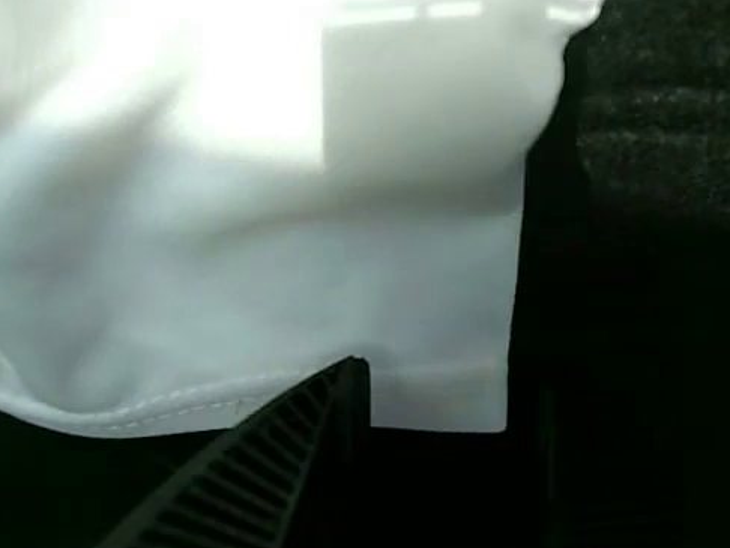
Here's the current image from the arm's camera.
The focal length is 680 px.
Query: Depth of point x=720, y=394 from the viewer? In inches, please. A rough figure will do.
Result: about 6 in
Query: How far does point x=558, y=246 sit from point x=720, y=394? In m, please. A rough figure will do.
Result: about 0.05 m
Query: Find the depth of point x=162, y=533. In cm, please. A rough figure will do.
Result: about 9 cm
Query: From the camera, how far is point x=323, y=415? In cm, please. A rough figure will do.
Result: about 11 cm
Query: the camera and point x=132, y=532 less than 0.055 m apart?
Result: no
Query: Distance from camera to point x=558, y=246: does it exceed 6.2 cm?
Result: yes
